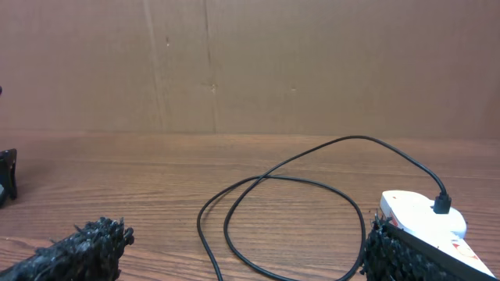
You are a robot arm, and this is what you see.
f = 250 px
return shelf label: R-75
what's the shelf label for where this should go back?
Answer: R-75
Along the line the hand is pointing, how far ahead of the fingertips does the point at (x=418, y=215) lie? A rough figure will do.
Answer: To be level with the point at (x=418, y=215), the gripper must still advance 16 centimeters.
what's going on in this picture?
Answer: a dark cord lies in loops on a brown wooden surface, with one end going into a white object on the right, and dark gripper fingers show at the bottom corners.
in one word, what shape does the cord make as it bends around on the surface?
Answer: loop
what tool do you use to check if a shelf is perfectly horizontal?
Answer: a spirit level
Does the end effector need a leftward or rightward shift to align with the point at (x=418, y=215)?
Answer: The point at (x=418, y=215) is positioned to the gripper's right.
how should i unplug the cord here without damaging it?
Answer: grip the plug end firmly and pull it straight out instead of yanking the cord.
